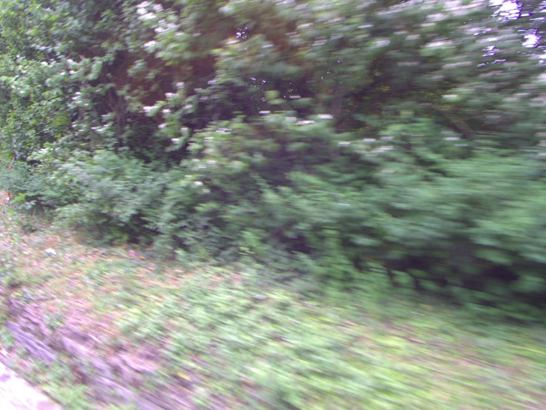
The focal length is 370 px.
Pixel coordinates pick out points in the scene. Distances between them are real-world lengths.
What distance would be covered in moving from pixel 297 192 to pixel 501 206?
1580 mm

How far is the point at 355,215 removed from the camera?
9.41 feet

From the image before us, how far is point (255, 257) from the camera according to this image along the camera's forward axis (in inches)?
138

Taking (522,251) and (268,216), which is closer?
(522,251)

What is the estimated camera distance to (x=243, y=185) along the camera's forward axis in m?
3.83

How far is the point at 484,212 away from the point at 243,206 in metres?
2.25

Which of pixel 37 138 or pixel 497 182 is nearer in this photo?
pixel 497 182

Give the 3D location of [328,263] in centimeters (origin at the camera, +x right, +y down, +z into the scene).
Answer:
(50, 52, 338)

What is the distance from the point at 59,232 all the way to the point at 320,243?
332 centimetres

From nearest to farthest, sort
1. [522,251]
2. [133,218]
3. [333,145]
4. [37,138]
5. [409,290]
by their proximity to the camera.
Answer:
[522,251] → [409,290] → [333,145] → [133,218] → [37,138]

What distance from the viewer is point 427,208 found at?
2426 mm

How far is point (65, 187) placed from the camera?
484cm

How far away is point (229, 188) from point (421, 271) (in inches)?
75.0

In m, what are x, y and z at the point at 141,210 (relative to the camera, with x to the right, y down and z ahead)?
(-1.40, 0.06, 3.82)

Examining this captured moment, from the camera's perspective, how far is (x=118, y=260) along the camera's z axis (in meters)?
3.84

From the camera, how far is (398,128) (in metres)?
3.18

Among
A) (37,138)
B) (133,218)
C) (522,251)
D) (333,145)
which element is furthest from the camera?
(37,138)

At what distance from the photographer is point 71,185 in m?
5.23

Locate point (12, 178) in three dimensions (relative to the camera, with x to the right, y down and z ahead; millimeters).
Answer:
(-4217, -421, 5680)

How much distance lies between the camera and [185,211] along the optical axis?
404cm

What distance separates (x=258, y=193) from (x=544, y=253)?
2487 mm

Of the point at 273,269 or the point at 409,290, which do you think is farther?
the point at 273,269

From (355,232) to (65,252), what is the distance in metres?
3.25
